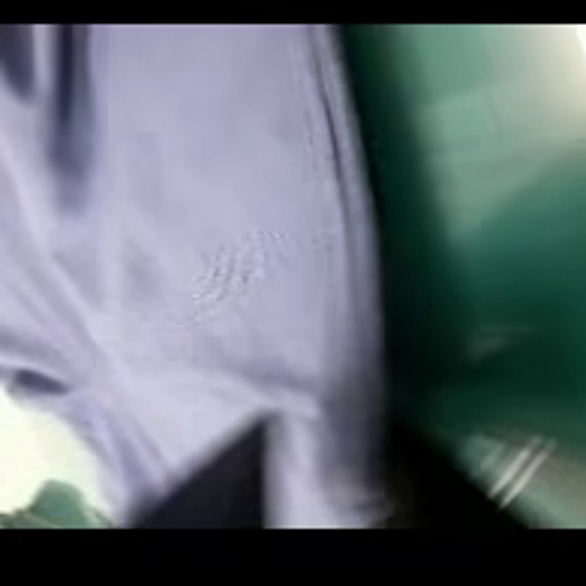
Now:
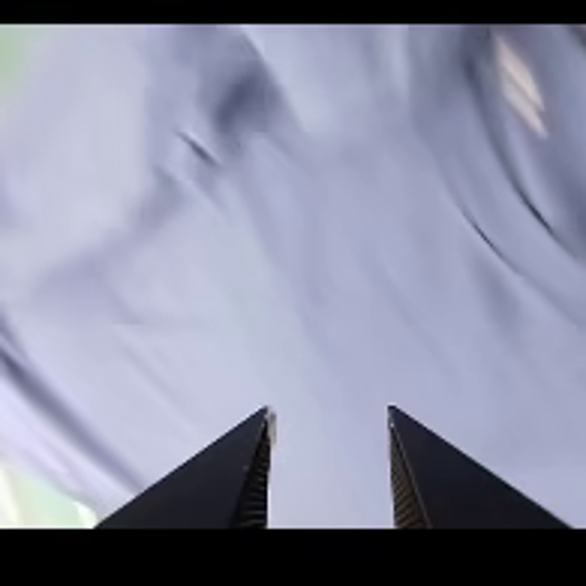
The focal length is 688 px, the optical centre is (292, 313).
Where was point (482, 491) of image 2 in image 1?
on the gripper
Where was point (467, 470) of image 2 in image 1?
on the gripper
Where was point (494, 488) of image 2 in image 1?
on the gripper
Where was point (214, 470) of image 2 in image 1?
on the gripper
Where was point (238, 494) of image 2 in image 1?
on the gripper
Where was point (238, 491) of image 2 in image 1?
on the gripper
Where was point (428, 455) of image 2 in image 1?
on the gripper
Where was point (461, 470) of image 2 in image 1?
on the gripper
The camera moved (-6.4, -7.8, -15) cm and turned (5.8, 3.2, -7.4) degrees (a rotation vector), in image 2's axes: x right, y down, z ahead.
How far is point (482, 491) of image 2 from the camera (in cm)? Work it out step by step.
In image 1: it moves with the camera, so can't triangulate
Depth by eye ≈ 13.9 cm
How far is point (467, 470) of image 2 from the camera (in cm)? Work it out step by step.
In image 1: it moves with the camera, so can't triangulate
Depth by eye ≈ 15.0 cm
